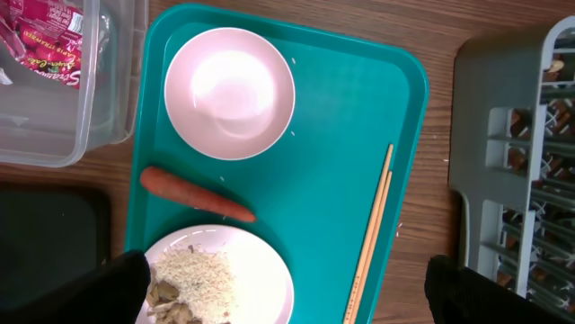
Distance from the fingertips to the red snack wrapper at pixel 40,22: 0.33 m.
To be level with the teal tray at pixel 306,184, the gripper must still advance 0.22 m.
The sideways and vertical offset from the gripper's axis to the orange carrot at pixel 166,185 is 0.12 m left and 0.08 m down.
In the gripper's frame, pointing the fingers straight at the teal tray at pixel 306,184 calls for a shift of 0.02 m right and 0.10 m down.
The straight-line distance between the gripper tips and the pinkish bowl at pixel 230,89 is 0.25 m.
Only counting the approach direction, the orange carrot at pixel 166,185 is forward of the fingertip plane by 0.19 m.
